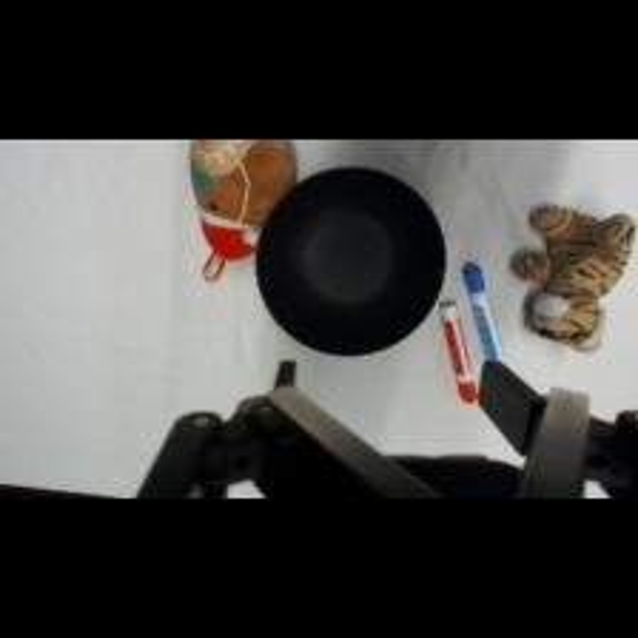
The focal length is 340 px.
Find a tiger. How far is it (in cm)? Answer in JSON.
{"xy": [576, 274], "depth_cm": 31.0}
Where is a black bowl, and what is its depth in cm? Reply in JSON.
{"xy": [351, 260], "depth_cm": 37.6}
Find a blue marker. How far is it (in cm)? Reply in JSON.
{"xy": [482, 309], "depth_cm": 37.2}
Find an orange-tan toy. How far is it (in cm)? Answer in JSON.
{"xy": [234, 183], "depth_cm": 29.7}
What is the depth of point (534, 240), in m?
0.366
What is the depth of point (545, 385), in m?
0.409
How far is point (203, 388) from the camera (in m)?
0.429
